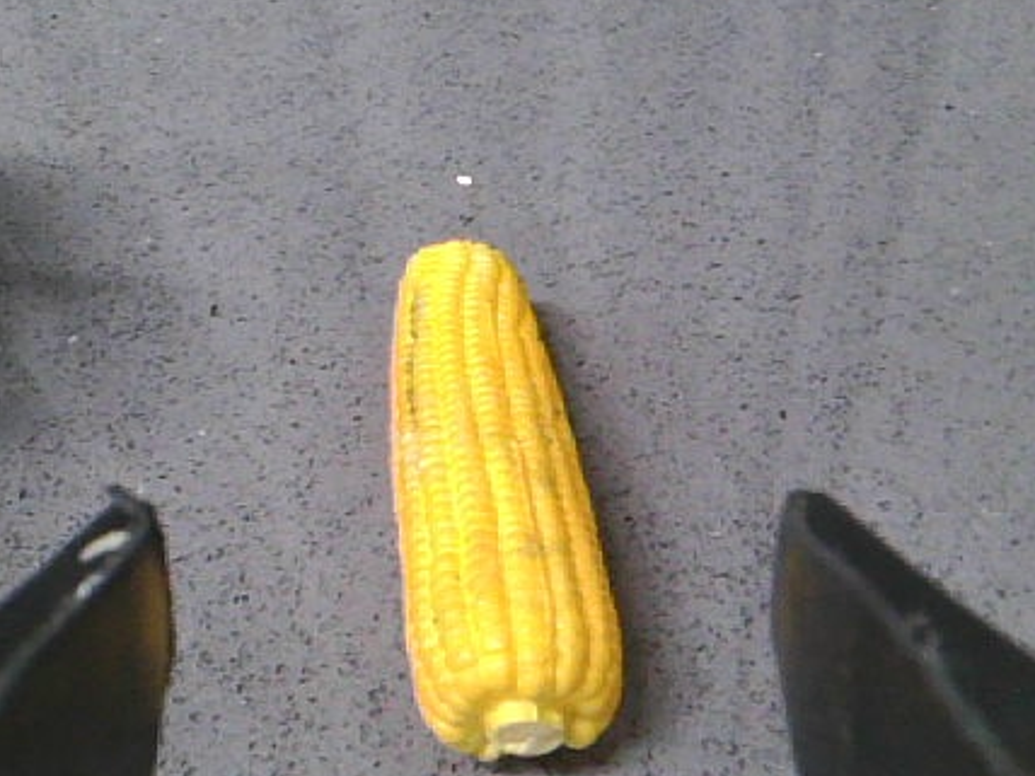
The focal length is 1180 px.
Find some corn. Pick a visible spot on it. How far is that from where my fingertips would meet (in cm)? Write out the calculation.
Where the fingertips would meet: at (475, 576), depth ≈ 11.7 cm
Corn: at (511, 607), depth ≈ 26.3 cm
Forward = object depth − fingertip depth = 26.3 − 11.7 = 14.6 cm
Right of the fingertips ≈ 0.9 cm
Down from the fingertips ≈ 4.7 cm
Total distance = √(forward² + right² + down²) = √(14.6² + 0.9² + 4.7²) = 15.4 cm
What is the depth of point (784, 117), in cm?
47.2
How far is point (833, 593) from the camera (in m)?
0.093
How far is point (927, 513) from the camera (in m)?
0.331
